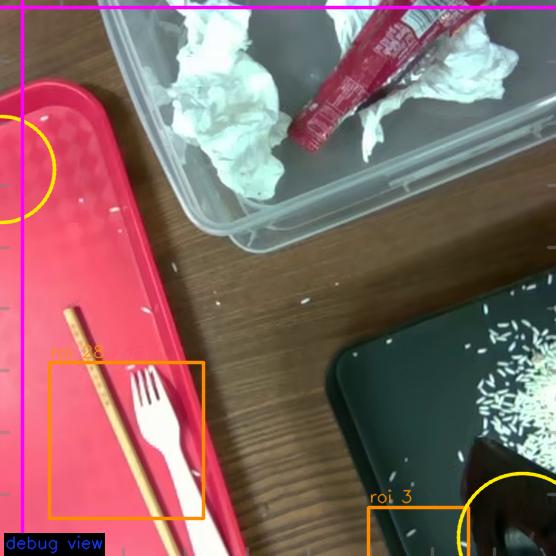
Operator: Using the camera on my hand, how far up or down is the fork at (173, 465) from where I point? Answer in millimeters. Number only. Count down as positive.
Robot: 178
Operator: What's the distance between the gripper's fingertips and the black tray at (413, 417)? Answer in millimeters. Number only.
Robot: 254
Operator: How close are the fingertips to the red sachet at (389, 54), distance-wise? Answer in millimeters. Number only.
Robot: 274
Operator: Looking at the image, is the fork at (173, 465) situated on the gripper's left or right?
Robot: left
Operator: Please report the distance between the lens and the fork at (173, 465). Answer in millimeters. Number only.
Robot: 328
